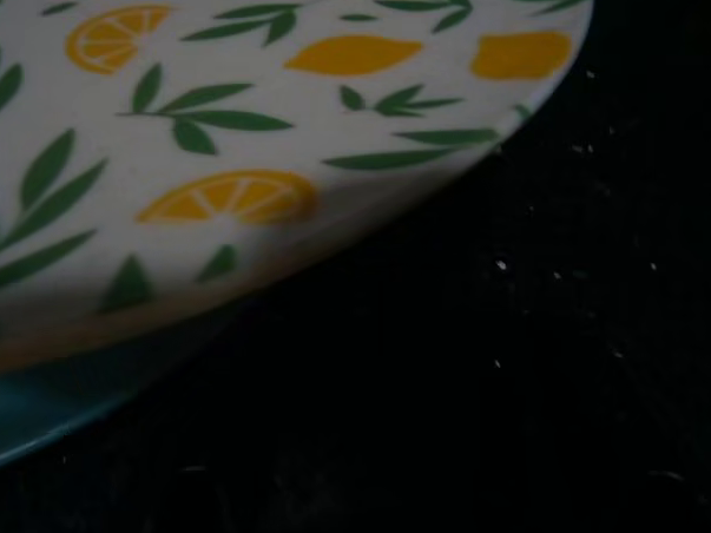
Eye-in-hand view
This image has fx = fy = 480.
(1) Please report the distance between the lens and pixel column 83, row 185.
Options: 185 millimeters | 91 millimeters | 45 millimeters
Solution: 91 millimeters
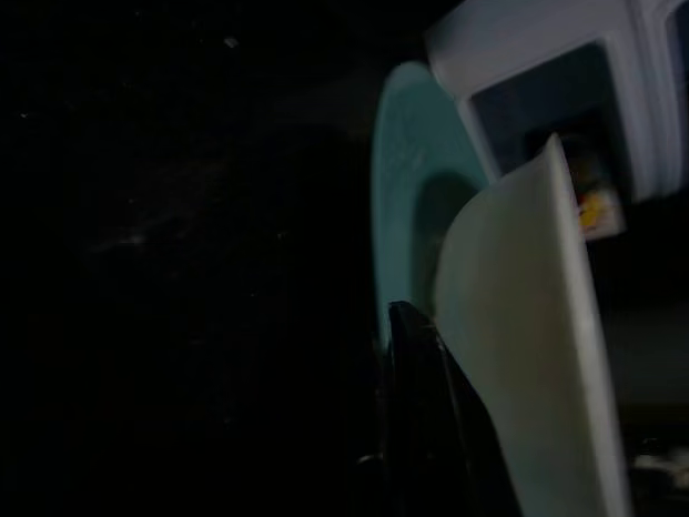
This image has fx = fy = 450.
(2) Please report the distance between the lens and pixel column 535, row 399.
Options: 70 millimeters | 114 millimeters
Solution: 114 millimeters
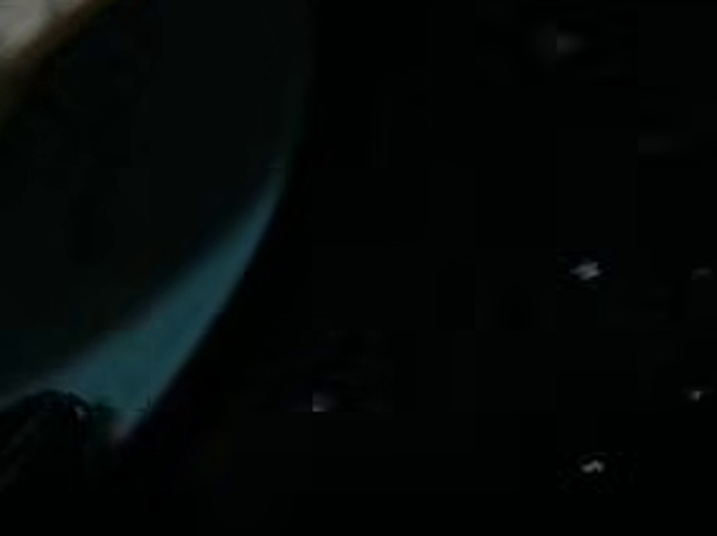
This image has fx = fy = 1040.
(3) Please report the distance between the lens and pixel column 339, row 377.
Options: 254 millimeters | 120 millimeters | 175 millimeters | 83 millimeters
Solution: 120 millimeters
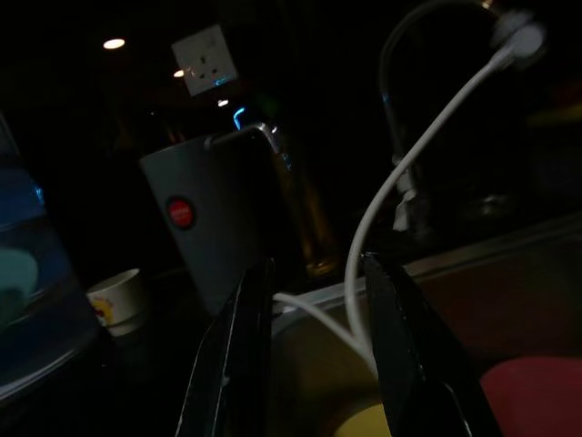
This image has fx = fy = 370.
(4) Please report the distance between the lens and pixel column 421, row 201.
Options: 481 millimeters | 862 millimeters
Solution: 481 millimeters
